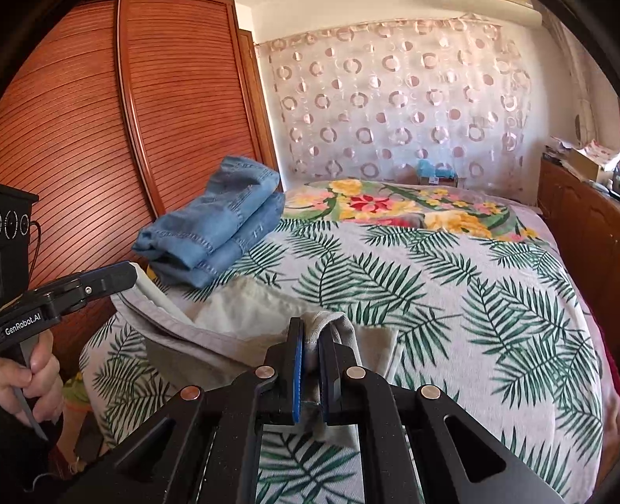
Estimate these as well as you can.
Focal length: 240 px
Pixel column 405, row 204 appears at a camera distance of 108.8 centimeters.
When pixel column 408, row 404 and pixel column 402, row 108 are compared by camera distance, the farther is pixel column 402, row 108.
Pixel column 197, row 244 lies at roughly 32.1 centimeters from the camera.
Relative to the camera, pixel column 312, row 473 sits at a depth of 12.3 centimeters.
Of pixel column 386, row 149 and pixel column 282, row 197, the more remote from the camera is pixel column 386, row 149.
Pixel column 197, row 244 and pixel column 282, row 197 are 22.1 centimeters apart.
The distance from pixel column 408, row 404 to pixel column 312, row 473 is 13.0 centimeters.
From pixel column 405, row 204 to pixel column 402, row 108 it is 104.6 centimeters.
